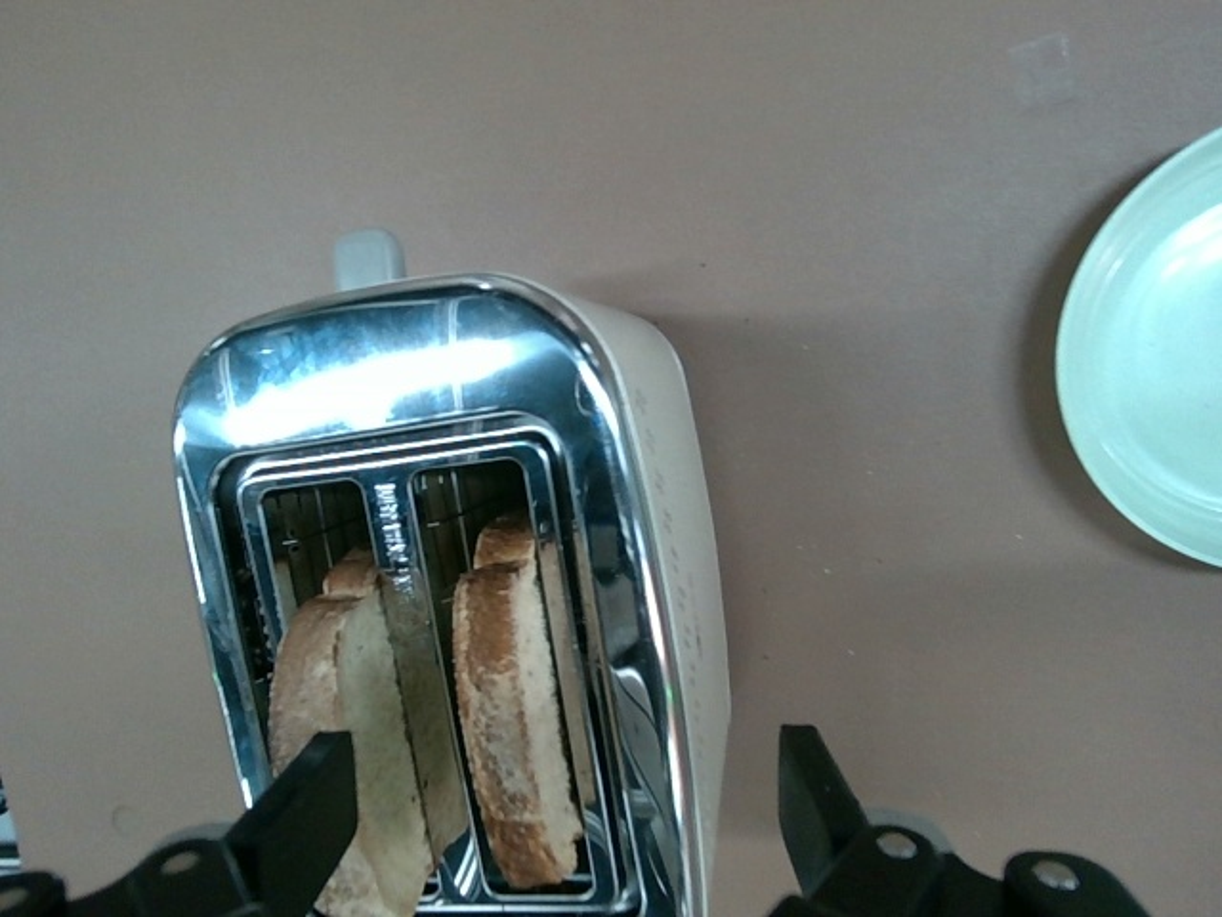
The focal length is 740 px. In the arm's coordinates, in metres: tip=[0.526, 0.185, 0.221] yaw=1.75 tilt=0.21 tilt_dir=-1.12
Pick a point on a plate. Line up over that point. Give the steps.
Plate: pixel (1138, 339)
Where the gripper would land: (618, 655)
Gap right in the picture: about 0.204 m
Gap up in the picture: about 0.090 m
Picture right, in the arm's axes = (cos(yaw), sin(yaw)) = (cos(1.75), sin(1.75)) = (-0.178, 0.984)
Picture up, in the arm's axes = (-sin(yaw), cos(yaw)) = (-0.984, -0.178)
Move = gap right * picture right + gap up * picture up = 0.204 * (-0.178, 0.984) + 0.090 * (-0.984, -0.178) = (-0.125, 0.185) m
Target = tip + move = (0.526, 0.185) + (-0.125, 0.185) = (0.401, 0.370) m
Length of the move = sqrt((-0.125)^2 + 0.185^2) = 0.223 m
Already lined up (within 0.02 m)? 0.223 >= 0.02, so no
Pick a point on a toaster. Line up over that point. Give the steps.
Toaster: pixel (379, 419)
Where the gripper would land: (618, 655)
Gap right in the picture: about -0.068 m
Gap up in the picture: about 0.069 m
Picture right, in the arm's axes = (cos(yaw), sin(yaw)) = (cos(1.75), sin(1.75)) = (-0.178, 0.984)
Picture up, in the arm's axes = (-sin(yaw), cos(yaw)) = (-0.984, -0.178)
Move = gap right * picture right + gap up * picture up = -0.068 * (-0.178, 0.984) + 0.069 * (-0.984, -0.178) = (-0.056, -0.079) m
Target = tip + move = (0.526, 0.185) + (-0.056, -0.079) = (0.470, 0.106) m
Length of the move = sqrt((-0.056)^2 + (-0.079)^2) = 0.097 m
Already lined up (within 0.02 m)? 0.097 >= 0.02, so no
